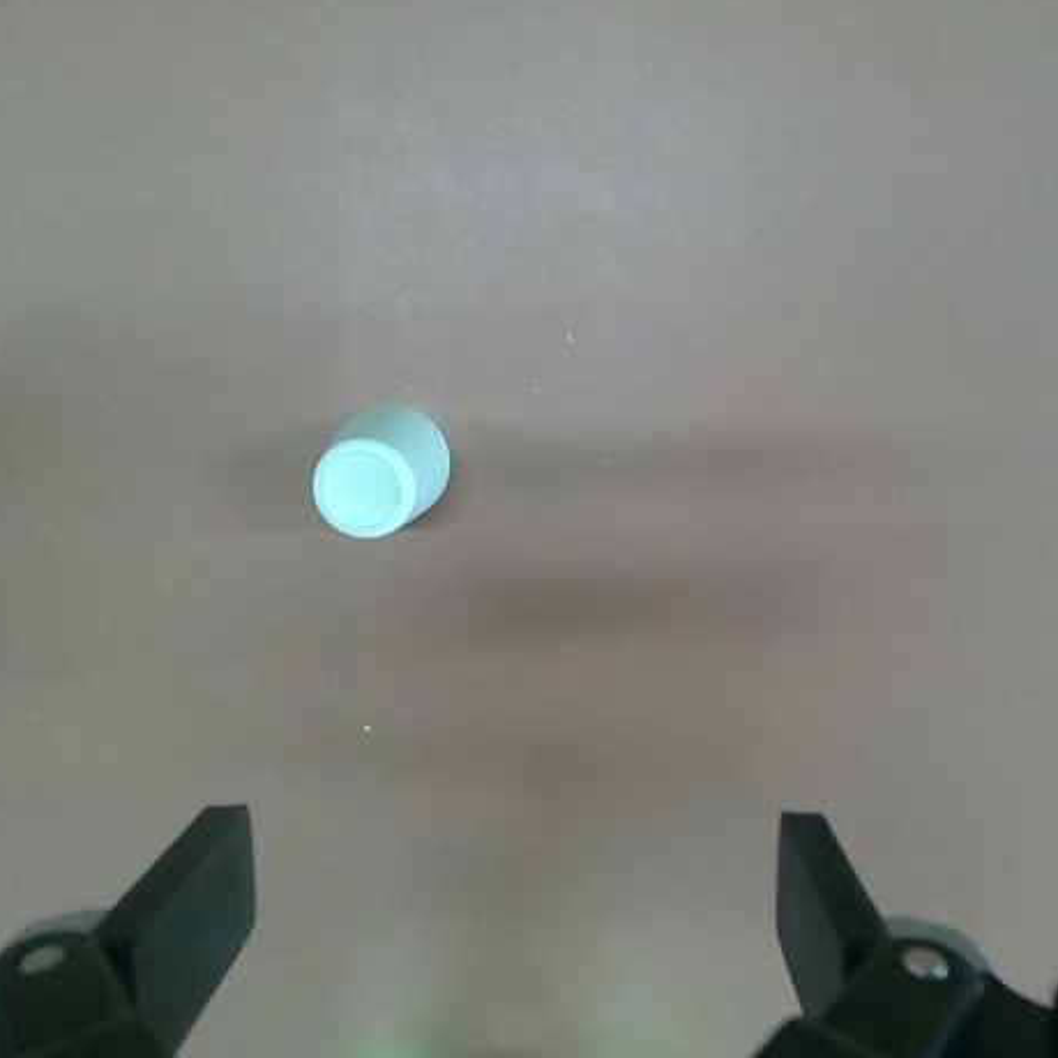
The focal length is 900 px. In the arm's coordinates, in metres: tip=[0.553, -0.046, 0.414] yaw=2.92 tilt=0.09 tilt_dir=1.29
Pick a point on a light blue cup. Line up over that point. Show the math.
Light blue cup: pixel (381, 475)
Where the gripper would land: (564, 470)
Offset right in the image ≈ -0.097 m
Offset up in the image ≈ 0.012 m
Image right, in the arm's axes = (cos(yaw), sin(yaw)) = (cos(2.92), sin(2.92)) = (-0.976, 0.220)
Image up, in the arm's axes = (-sin(yaw), cos(yaw)) = (-0.220, -0.976)
Move = offset right × image right + offset up × image up = -0.097 × (-0.976, 0.220) + 0.012 × (-0.220, -0.976) = (0.092, -0.033) m
Goal = tip + move = (0.553, -0.046) + (0.092, -0.033) = (0.645, -0.079) m
Distance to move = √(0.092² + (-0.033)²) = 0.098 m
Already lined up (within 0.02 m)? 0.098 ≥ 0.02, so no
